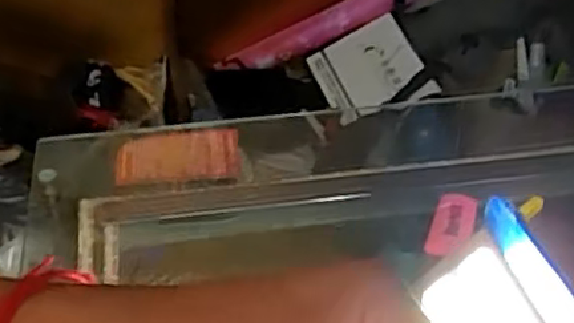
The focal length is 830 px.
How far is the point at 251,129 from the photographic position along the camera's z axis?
190.9cm

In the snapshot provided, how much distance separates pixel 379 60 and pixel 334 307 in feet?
6.146

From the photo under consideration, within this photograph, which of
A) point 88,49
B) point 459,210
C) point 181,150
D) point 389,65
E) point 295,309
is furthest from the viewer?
point 88,49

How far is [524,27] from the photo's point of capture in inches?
78.48

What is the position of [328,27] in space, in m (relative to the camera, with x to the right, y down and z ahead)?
(0.108, -0.348, 2.144)

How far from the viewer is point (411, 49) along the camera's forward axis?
208.9 cm

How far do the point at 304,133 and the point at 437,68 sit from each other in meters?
0.385

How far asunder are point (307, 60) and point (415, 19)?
0.960ft

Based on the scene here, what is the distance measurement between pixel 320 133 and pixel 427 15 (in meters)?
0.430

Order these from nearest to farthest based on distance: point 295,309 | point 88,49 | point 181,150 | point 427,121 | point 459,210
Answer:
1. point 295,309
2. point 459,210
3. point 181,150
4. point 427,121
5. point 88,49

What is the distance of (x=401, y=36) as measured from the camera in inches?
84.02

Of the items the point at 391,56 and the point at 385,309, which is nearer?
the point at 385,309

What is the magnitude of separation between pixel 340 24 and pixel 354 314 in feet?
6.309

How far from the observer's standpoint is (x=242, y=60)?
2.127 meters

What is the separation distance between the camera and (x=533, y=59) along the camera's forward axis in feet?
6.710

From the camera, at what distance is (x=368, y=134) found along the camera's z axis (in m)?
1.937

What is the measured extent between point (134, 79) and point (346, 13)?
567 millimetres

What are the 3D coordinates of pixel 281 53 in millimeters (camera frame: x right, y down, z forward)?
(-16, -279, 2146)

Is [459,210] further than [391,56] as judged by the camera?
No

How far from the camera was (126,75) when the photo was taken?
2.074m

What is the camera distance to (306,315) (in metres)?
0.249

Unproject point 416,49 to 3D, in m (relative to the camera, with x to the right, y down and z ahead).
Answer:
(0.329, -0.283, 2.105)

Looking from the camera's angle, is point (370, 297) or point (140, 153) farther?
point (140, 153)
